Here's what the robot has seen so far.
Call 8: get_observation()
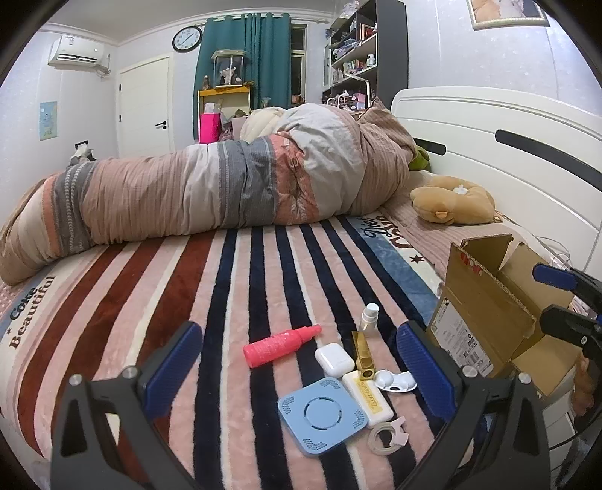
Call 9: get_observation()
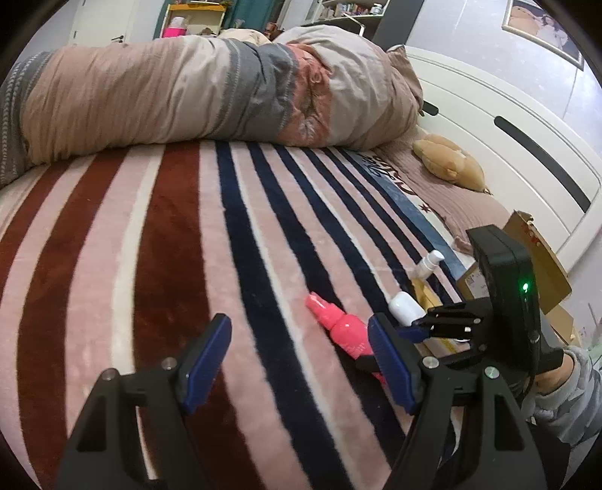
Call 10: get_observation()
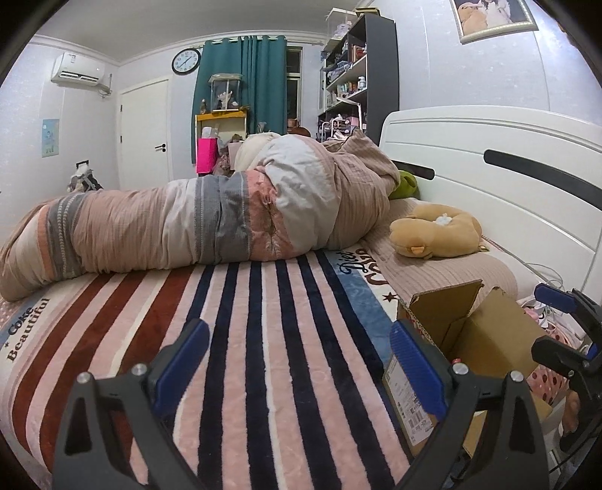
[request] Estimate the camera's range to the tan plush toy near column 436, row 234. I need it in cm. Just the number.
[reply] 51.5
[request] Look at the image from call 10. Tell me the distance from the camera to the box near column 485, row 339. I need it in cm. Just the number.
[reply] 23.7
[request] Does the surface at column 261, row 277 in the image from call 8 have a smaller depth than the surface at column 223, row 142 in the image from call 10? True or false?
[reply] True.
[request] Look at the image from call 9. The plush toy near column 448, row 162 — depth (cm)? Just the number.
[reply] 48.4
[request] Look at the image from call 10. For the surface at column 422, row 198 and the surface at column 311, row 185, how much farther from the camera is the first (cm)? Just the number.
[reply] 40.6
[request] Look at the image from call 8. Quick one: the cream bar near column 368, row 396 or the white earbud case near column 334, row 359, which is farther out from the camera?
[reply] white earbud case
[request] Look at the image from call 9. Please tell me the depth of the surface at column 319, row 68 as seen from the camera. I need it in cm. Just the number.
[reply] 39.5
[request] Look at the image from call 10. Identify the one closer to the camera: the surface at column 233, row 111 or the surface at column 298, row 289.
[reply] surface at column 298, row 289
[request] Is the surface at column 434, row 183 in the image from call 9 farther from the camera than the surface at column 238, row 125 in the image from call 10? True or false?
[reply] False.
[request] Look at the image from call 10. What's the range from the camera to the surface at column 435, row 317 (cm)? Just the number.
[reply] 26.8
